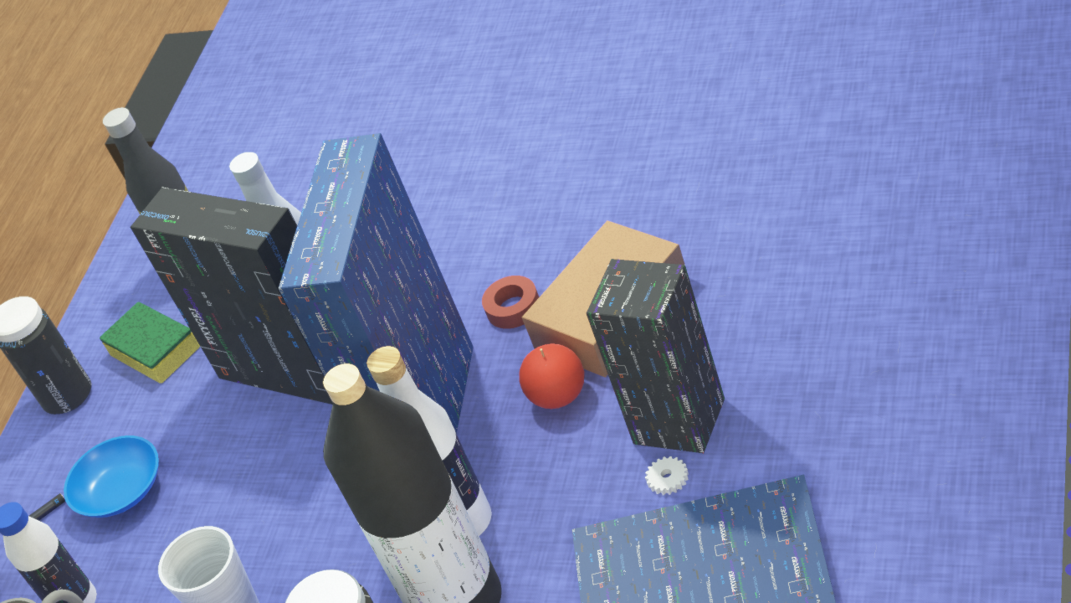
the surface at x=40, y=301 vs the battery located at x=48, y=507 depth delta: 163 cm
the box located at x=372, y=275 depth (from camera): 161 cm
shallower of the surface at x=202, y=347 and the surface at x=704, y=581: The surface at x=704, y=581
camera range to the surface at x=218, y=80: 234 cm
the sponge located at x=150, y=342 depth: 196 cm
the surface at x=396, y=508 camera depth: 148 cm
